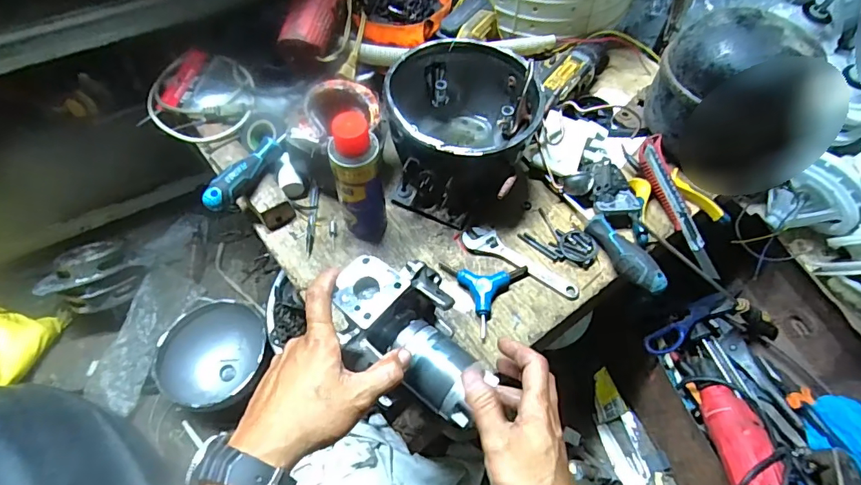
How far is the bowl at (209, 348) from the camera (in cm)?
80.1
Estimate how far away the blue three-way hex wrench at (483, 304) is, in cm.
53.3
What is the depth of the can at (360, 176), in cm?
51.3
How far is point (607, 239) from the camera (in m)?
0.554
